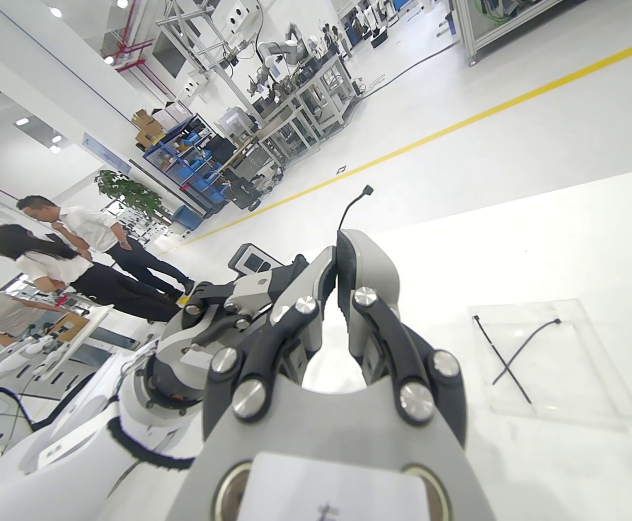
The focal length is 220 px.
Where along the depth axis is point column 195, row 233, counting from the camera (centimetres)? No need to be exact. Say it as you would aloud.
Answer:
four hundred seventy centimetres
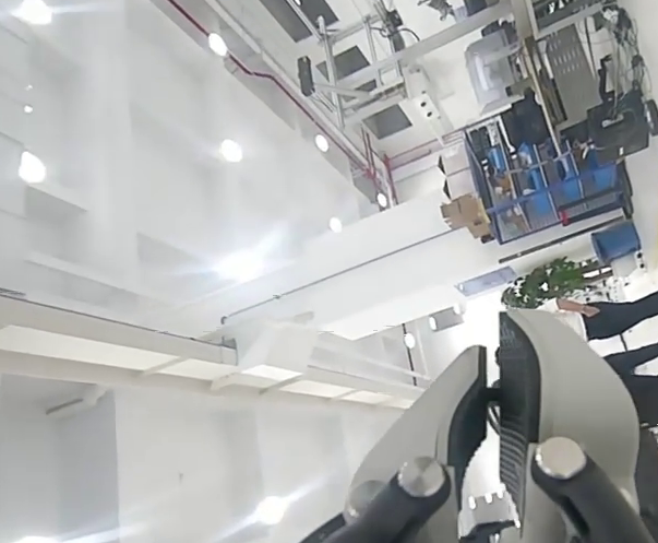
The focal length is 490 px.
Where along the depth axis is point column 577, row 0, counting from the camera (centimetres)? No need to be exact. Say it as you would aloud.
Answer:
three hundred fifty-four centimetres
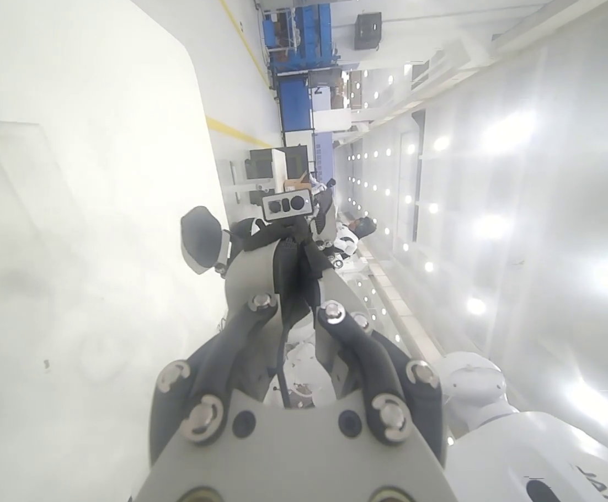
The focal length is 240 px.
Where along the depth axis is the white bench at pixel column 73, row 263, counting from the camera (centimetres)? No need to be exact. Say it as you would aloud.
Answer:
twenty-five centimetres
